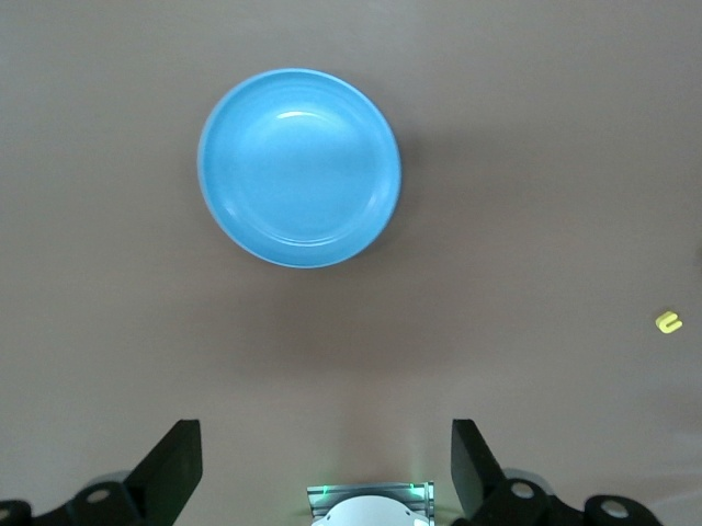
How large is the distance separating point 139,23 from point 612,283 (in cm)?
56.8

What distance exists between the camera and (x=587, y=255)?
0.482m

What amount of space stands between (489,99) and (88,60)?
0.387 meters

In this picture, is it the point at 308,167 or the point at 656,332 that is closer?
the point at 308,167

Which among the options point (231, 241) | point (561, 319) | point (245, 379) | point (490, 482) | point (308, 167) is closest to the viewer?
point (490, 482)

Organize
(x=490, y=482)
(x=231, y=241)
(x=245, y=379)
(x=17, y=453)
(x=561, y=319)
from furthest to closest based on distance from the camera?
1. (x=17, y=453)
2. (x=245, y=379)
3. (x=561, y=319)
4. (x=231, y=241)
5. (x=490, y=482)

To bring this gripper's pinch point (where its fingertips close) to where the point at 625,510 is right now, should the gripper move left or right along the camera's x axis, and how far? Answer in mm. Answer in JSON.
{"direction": "right", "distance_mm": 70}

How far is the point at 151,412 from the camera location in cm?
58.0

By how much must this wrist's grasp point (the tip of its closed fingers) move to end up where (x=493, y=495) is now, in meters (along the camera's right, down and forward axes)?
(0.045, -0.006, -0.060)

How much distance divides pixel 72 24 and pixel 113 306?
0.980 feet

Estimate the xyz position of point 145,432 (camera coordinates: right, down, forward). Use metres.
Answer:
(-0.295, 0.233, 0.596)

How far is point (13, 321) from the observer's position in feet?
1.706

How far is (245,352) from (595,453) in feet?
1.699

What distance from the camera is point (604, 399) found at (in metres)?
0.569

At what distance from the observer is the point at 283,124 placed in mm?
421

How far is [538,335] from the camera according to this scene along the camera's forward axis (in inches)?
20.73

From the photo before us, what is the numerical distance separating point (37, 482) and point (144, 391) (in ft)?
0.870

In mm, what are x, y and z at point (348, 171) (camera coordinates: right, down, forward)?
(-6, -99, 439)

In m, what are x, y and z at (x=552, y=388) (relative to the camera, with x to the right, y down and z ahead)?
(0.263, 0.160, 0.561)

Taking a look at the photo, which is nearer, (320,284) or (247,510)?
(320,284)

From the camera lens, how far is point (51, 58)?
40.0 cm

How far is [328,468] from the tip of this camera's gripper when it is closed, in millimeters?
518

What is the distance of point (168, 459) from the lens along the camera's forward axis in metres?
0.123

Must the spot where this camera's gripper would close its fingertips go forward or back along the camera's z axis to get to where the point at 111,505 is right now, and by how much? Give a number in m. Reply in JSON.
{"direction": "back", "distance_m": 0.065}

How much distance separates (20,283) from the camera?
49.8 centimetres

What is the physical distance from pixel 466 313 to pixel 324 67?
31.7 cm
